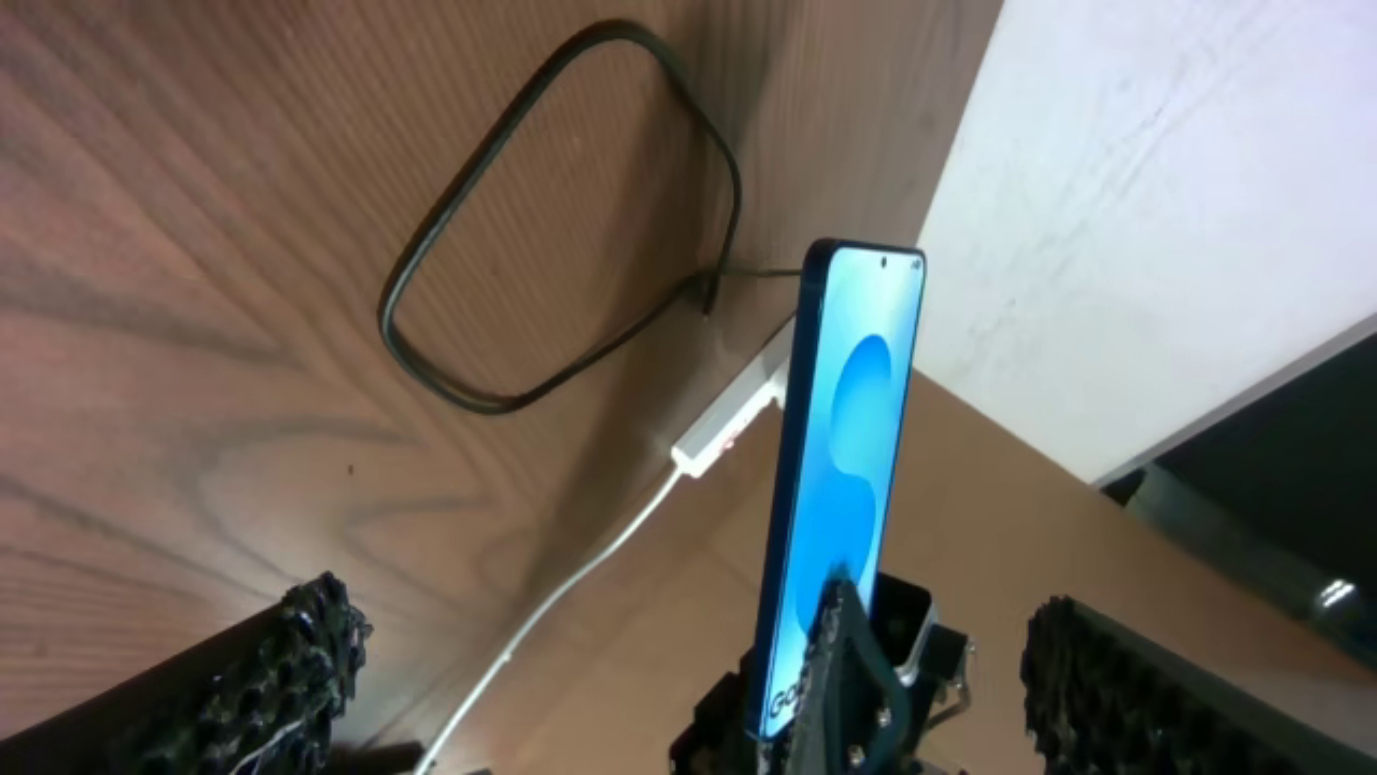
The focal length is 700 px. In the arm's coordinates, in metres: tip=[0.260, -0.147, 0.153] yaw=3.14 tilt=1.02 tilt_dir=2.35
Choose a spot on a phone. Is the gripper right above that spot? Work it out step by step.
Phone: pixel (863, 278)
Going straight down, the gripper lands at: (93, 87)
Offset right in the picture ~ 0.115 m
Offset up in the picture ~ -0.067 m
Picture right, in the arm's axes = (cos(yaw), sin(yaw)) = (cos(3.14), sin(3.14)) = (-1.000, 0.002)
Picture up, in the arm's axes = (-sin(yaw), cos(yaw)) = (-0.002, -1.000)
Move = offset right * picture right + offset up * picture up = 0.115 * (-1.000, 0.002) + (-0.067) * (-0.002, -1.000) = (-0.115, 0.067) m
New position = tip + move = (0.260, -0.147) + (-0.115, 0.067) = (0.145, -0.080) m
Distance to move = sqrt((-0.115)**2 + 0.067**2) = 0.133 m
Lined up (within 0.02 m)? 0.133 >= 0.02, so no
